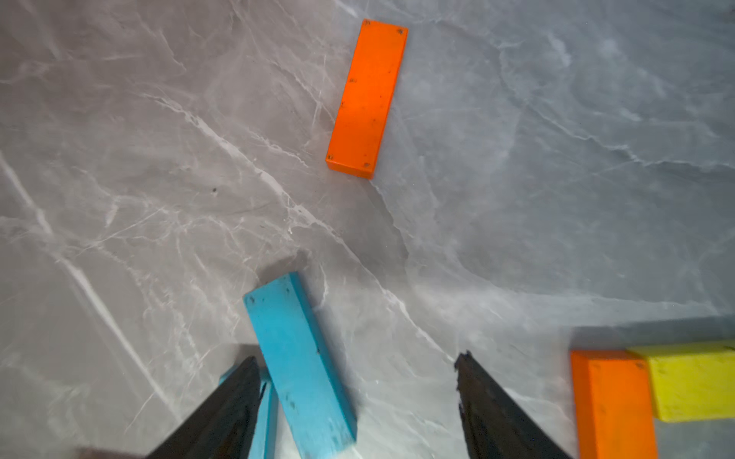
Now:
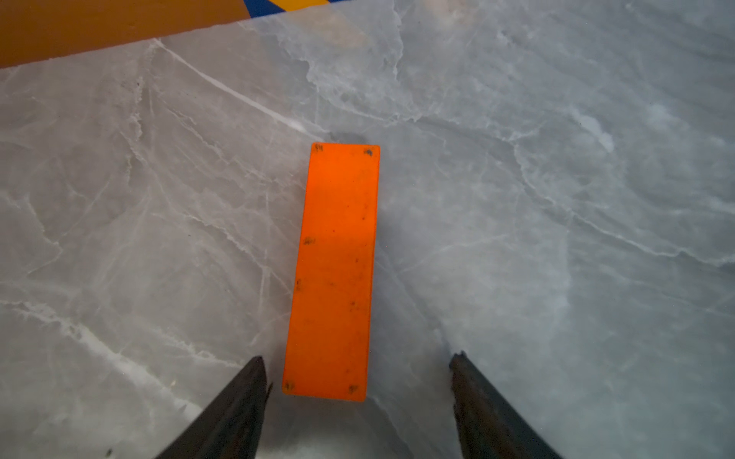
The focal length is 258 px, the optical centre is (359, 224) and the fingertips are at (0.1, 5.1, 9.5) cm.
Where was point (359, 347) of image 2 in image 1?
[374, 144]
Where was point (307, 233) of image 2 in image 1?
[352, 76]
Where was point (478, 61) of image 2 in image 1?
out of view
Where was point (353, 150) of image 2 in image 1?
[390, 28]
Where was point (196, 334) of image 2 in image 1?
[271, 134]
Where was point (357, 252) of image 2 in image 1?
[382, 91]
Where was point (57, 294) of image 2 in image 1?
[182, 96]
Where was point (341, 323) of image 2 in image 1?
[365, 129]
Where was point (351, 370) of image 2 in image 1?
[367, 155]
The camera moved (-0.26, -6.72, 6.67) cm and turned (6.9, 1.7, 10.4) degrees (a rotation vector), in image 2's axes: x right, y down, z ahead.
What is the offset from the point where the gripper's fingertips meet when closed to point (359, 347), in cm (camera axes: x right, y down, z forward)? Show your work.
In image 1: (374, 144)
Lens distortion: small, but non-square pixels can throw off triangulation
Estimated depth ≈ 8.9 cm
Right of the camera ≈ 0.0 cm
Down from the camera ≈ 4.0 cm
From the fingertips = (right, down, depth) − fingertips = (0.0, 4.0, 8.9) − (0.1, 5.1, 9.5) = (-0.1, -1.1, -0.6) cm
Is that point where the fingertips would close? maybe
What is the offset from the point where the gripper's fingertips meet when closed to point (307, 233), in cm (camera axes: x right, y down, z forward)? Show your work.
In image 1: (352, 76)
Lens distortion: small, but non-square pixels can throw off triangulation
Estimated depth ≈ 9.9 cm
Right of the camera = (x − centre x) × depth / focal length = (307 − 359) × 9.9 / 258 = -2.0 cm
Down from the camera = (y − centre y) × depth / focal length = (233 − 224) × 9.9 / 258 = 0.3 cm
From the fingertips = (right, down, depth) − fingertips = (-2.0, 0.3, 9.9) − (0.1, 5.1, 9.5) = (-2.1, -4.8, 0.4) cm
Is that point where the fingertips would close? no
